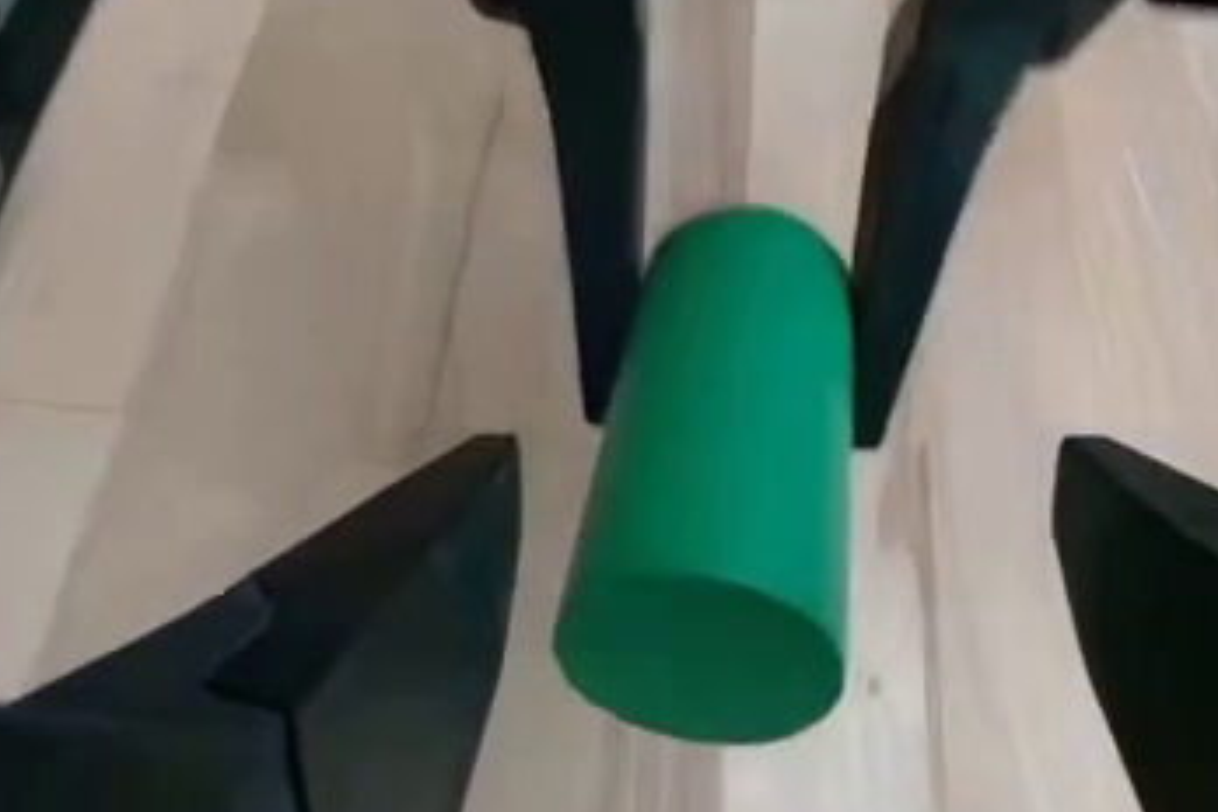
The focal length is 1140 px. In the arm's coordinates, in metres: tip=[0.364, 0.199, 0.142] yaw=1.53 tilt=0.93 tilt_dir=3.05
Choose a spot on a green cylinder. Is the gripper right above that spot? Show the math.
Green cylinder: pixel (698, 628)
Spot straight below the gripper: (783, 496)
Error right in the image ≈ -0.009 m
Error up in the image ≈ -0.012 m
Image right, in the arm's axes = (cos(yaw), sin(yaw)) = (cos(1.53), sin(1.53)) = (0.041, 0.999)
Image up, in the arm's axes = (-sin(yaw), cos(yaw)) = (-0.999, 0.041)
Move = error right × image right + error up × image up = -0.009 × (0.041, 0.999) + (-0.012) × (-0.999, 0.041) = (0.012, -0.009) m
Target = tip + move = (0.364, 0.199) + (0.012, -0.009) = (0.376, 0.190) m
Distance to move = √(0.012² + (-0.009)²) = 0.015 m
Lined up (within 0.02 m)? 0.015 < 0.02, so yes
